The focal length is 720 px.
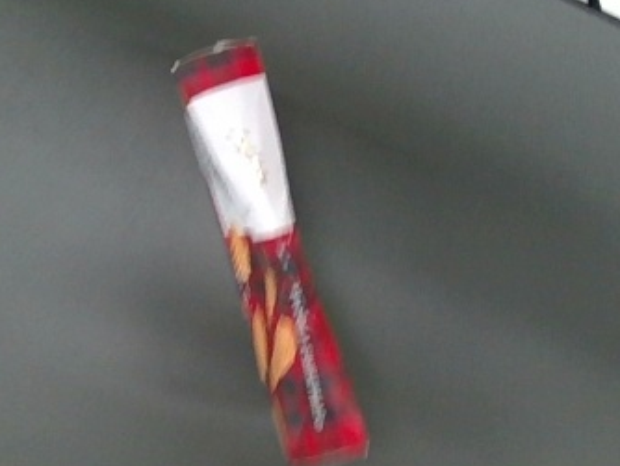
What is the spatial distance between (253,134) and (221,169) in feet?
0.07

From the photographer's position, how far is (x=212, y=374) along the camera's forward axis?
454 mm

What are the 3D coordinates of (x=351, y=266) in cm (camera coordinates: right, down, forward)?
(2.6, 2.1, 45.8)

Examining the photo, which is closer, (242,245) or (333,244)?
(242,245)

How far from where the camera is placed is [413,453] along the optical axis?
0.47 m

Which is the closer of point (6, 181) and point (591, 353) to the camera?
point (6, 181)

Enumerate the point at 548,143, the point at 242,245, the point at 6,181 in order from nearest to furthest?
the point at 242,245
the point at 6,181
the point at 548,143

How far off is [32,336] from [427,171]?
0.27 meters

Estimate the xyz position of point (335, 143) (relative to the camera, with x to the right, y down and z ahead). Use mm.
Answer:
(15, -55, 453)

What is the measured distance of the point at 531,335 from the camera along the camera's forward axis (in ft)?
1.55

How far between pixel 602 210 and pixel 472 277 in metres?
0.09

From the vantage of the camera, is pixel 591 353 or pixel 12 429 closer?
pixel 12 429

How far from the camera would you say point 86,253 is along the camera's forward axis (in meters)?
0.44

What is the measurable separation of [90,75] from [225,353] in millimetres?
192

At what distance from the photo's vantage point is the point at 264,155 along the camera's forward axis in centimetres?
34.7

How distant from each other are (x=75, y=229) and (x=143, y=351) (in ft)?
0.29

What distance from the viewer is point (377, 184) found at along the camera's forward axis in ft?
1.50

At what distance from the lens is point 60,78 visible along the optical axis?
435mm

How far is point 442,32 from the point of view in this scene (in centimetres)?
45.5

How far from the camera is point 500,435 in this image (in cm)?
47.4

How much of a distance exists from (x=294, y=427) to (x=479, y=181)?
7.90 inches

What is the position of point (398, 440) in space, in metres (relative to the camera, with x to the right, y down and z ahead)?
(0.057, 0.136, 0.467)

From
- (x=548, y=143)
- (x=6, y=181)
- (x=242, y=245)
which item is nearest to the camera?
(x=242, y=245)
